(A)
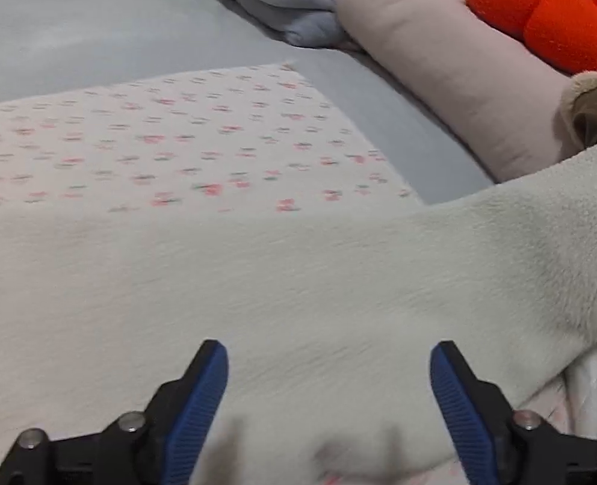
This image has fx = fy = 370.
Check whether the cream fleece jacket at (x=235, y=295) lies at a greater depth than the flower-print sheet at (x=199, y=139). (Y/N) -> N
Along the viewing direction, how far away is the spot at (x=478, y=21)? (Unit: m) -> 0.421 meters
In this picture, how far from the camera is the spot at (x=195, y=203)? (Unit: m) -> 0.284 meters
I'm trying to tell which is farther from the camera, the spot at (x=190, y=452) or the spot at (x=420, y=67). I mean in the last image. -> the spot at (x=420, y=67)
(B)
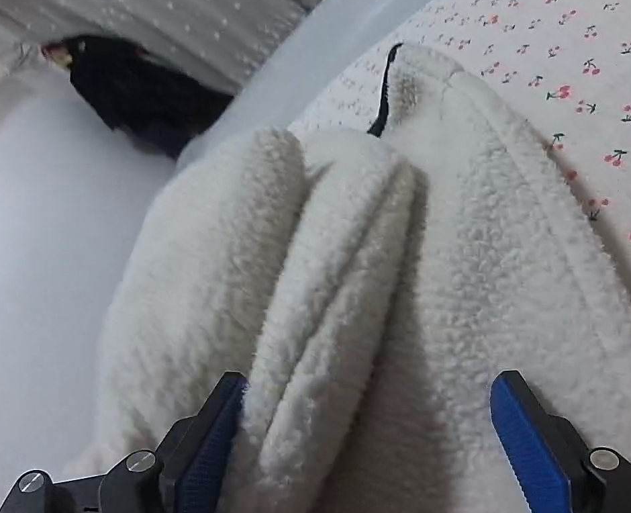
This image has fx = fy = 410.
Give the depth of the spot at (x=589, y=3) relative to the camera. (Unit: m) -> 0.218 meters
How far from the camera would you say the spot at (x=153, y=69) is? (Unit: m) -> 2.239 meters
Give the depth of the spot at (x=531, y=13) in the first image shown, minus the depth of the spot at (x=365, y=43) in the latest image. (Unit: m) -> -0.226 meters
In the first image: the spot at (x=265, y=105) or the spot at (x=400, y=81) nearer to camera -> the spot at (x=265, y=105)
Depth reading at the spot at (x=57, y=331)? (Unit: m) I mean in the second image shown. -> 1.565 meters
